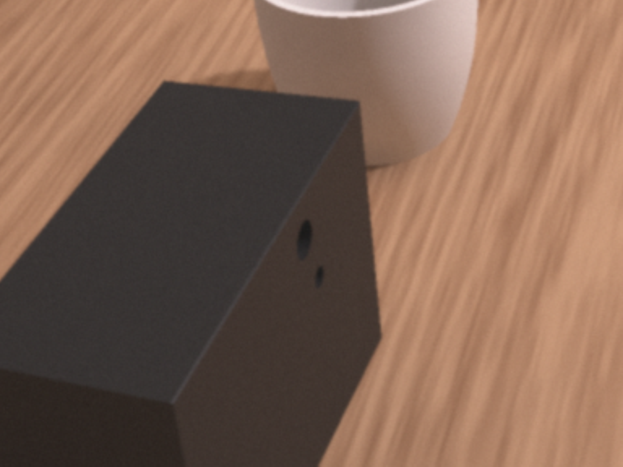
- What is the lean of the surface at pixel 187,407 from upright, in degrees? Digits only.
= 0
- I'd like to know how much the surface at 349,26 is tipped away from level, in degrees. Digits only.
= 89
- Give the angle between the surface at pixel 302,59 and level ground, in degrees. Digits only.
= 86
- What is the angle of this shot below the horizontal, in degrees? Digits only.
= 36
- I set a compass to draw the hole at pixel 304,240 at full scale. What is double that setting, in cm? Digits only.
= 1.2
